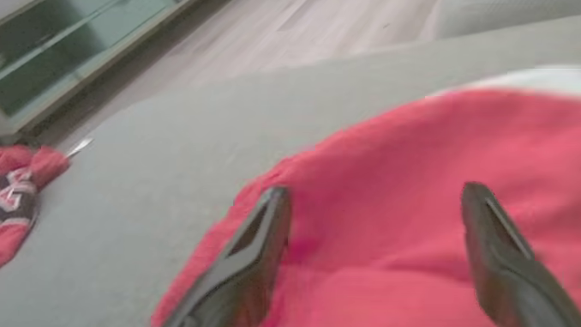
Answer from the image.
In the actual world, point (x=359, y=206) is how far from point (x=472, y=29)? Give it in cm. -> 37.9 cm
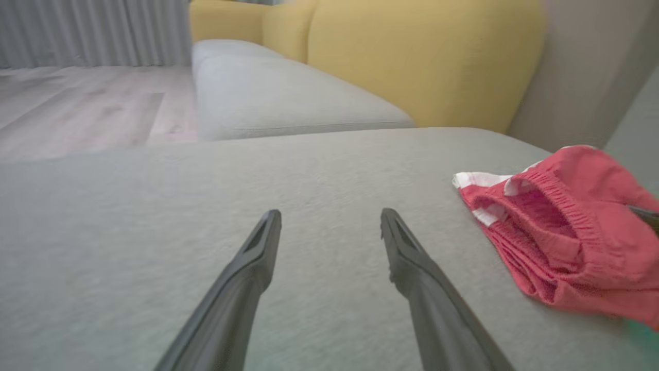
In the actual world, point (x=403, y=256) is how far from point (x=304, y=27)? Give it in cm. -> 173.4 cm
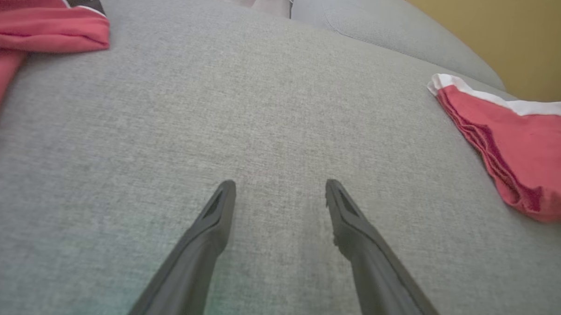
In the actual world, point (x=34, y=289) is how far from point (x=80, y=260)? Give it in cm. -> 1.6 cm
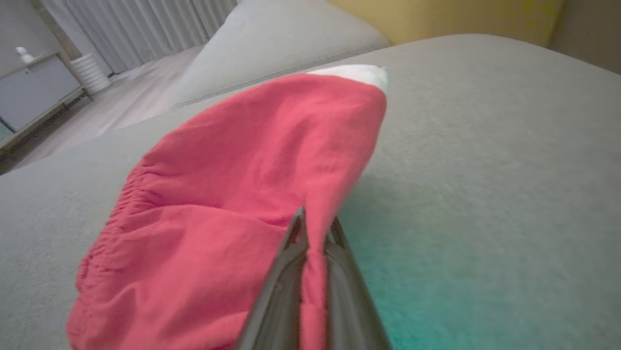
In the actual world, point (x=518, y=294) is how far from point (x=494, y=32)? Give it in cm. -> 56.4 cm
